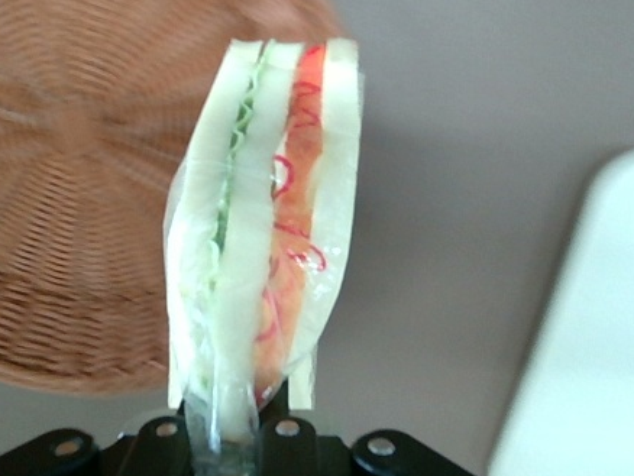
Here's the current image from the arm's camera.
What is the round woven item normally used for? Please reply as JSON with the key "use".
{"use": "holding or carrying things such as bread or fruit"}
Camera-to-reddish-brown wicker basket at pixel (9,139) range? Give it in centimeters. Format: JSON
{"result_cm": 30.4}
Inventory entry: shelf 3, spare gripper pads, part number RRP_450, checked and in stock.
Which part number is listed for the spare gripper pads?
RRP_450
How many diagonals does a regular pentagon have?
A regular pentagon has five diagonals.
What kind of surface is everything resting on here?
Things are resting on a plain, smooth grey surface.
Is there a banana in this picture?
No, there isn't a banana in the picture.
